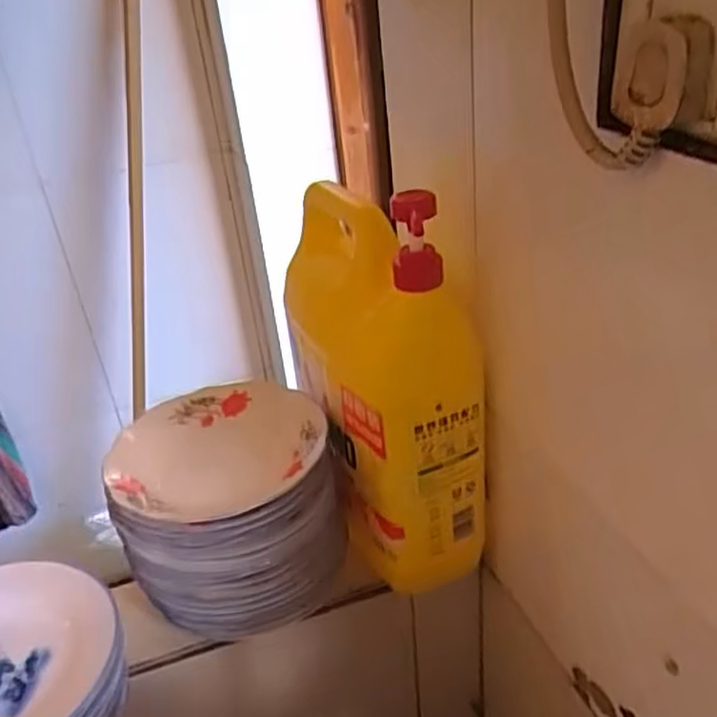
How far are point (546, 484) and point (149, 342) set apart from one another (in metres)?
1.112

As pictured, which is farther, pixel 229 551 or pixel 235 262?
pixel 235 262

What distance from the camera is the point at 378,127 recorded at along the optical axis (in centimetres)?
134.2

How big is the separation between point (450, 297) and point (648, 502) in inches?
9.10

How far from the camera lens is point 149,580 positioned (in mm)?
539

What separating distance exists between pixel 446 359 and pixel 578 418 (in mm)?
114

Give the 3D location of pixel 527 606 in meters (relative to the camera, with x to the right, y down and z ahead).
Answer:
(0.142, 0.208, 0.622)

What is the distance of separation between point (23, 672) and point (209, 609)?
133 mm

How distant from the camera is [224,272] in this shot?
1373 millimetres

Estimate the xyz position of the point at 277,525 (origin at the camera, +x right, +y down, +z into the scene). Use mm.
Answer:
(-57, 117, 523)

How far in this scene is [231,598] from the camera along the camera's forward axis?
1.759 ft

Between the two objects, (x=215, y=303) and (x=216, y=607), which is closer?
(x=216, y=607)

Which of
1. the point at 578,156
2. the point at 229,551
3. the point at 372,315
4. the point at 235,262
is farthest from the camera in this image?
the point at 235,262

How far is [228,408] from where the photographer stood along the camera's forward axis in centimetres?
63.4

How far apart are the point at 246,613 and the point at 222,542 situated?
71 millimetres

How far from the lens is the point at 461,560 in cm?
61.2

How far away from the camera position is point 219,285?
1.402 m

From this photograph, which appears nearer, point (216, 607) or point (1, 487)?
point (216, 607)

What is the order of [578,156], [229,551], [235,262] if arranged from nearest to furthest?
[578,156]
[229,551]
[235,262]

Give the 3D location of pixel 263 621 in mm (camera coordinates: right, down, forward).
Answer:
(-72, 199, 560)

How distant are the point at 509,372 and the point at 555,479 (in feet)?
0.326

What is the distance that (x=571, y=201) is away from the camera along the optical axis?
0.496 metres

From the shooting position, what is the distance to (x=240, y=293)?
1.406 metres
